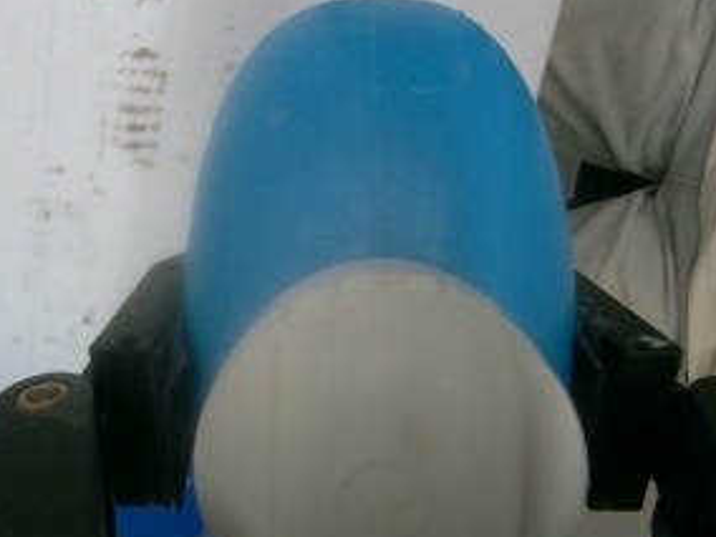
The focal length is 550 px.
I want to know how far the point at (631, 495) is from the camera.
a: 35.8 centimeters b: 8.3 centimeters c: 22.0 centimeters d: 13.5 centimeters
b: 8.3 centimeters
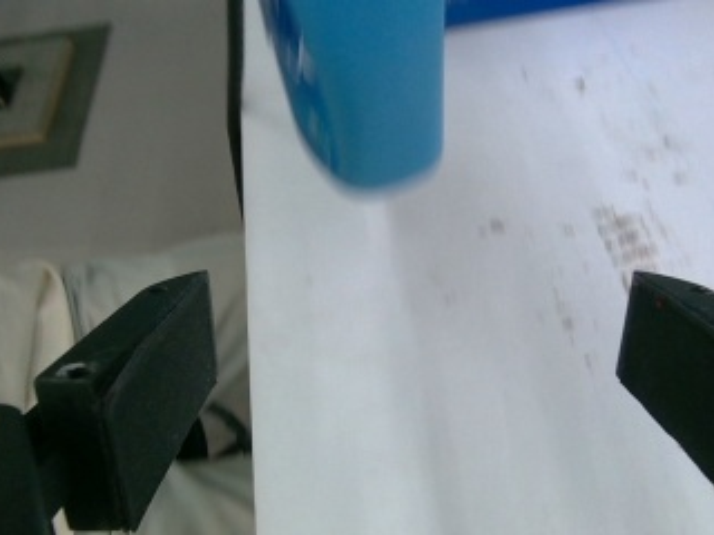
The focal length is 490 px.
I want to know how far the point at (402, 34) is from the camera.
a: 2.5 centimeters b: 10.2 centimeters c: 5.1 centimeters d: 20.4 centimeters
b: 10.2 centimeters
